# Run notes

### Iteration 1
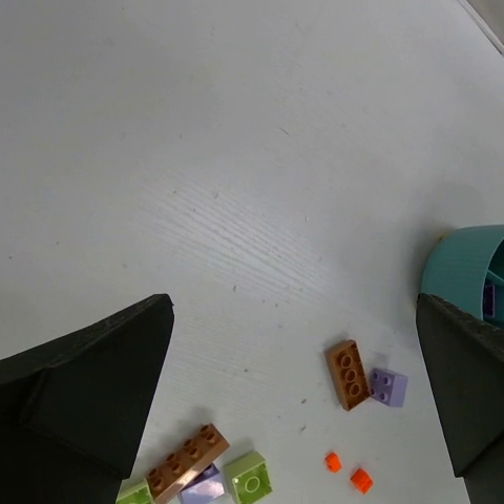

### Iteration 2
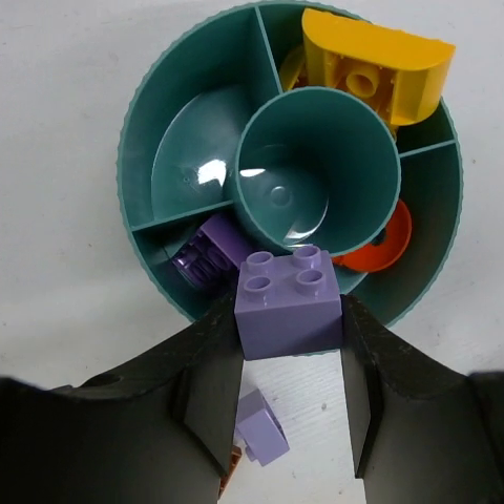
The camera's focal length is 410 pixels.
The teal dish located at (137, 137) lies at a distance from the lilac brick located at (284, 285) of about 0.10 metres.
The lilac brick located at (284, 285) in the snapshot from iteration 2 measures 0.03 metres across.
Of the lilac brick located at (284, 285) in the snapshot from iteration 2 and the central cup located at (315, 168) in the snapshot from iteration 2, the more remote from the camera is the central cup.
